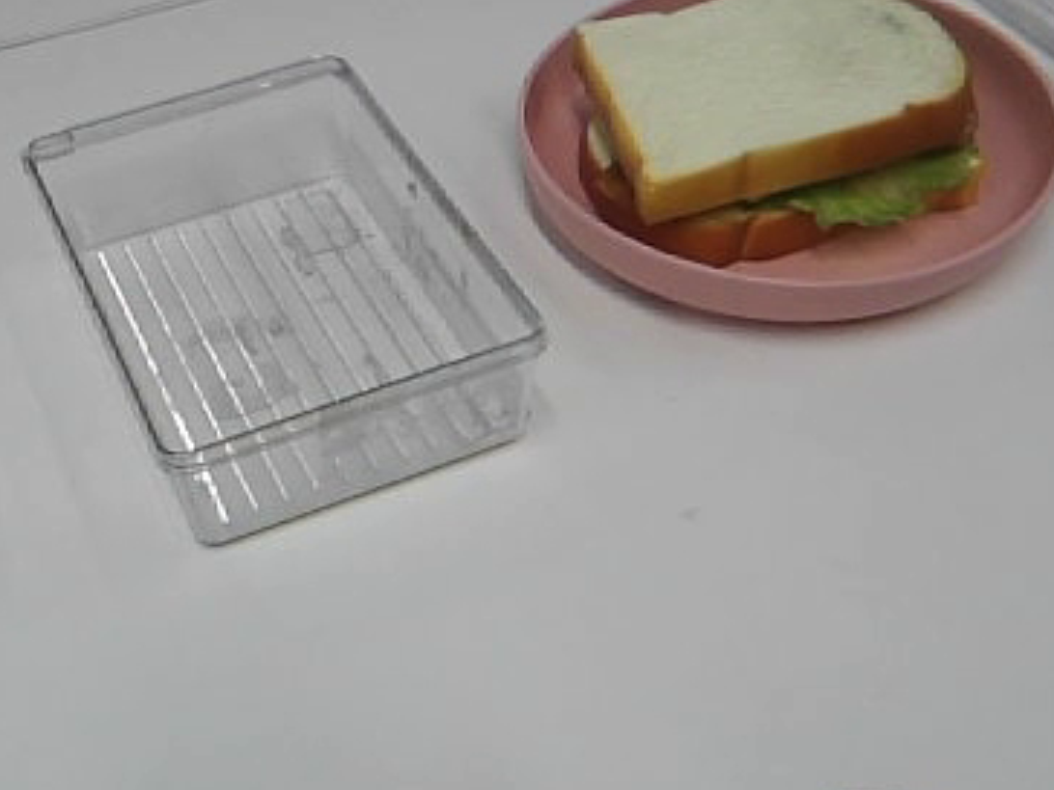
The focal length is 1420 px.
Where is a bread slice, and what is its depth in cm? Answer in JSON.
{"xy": [757, 91], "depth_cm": 53.2}
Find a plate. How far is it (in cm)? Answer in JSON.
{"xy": [858, 276], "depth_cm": 53.2}
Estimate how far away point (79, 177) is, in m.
0.559
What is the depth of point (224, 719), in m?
0.427
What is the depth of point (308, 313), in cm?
54.6
